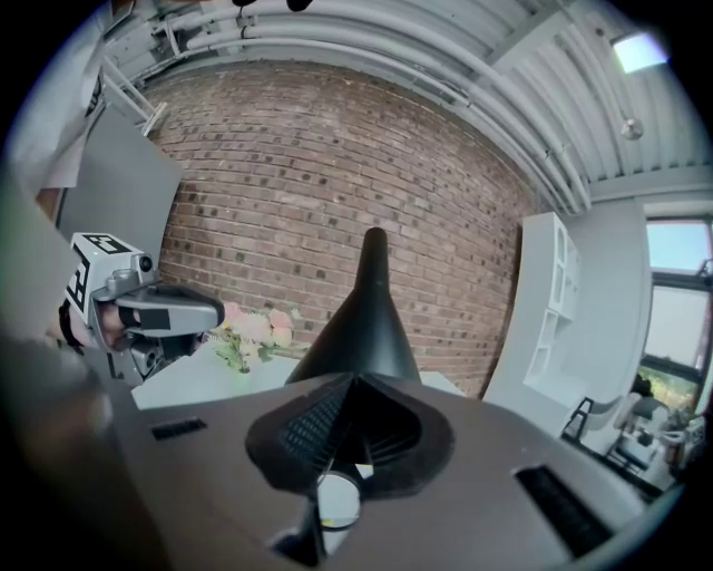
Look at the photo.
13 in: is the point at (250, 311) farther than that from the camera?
Yes

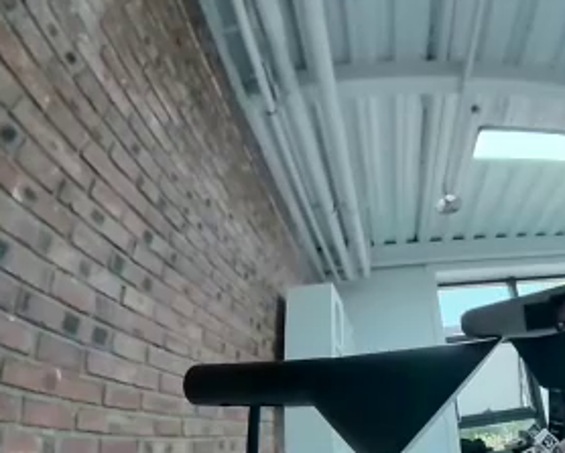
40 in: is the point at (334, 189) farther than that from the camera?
Yes

